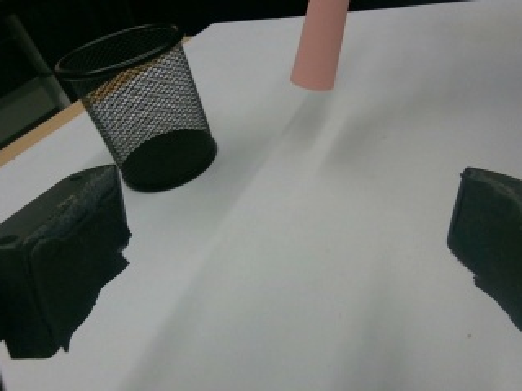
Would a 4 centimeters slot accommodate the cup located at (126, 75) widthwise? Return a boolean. false
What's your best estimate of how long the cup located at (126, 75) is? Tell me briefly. Physically, the cup located at (126, 75) is about 12.5 centimeters in length.
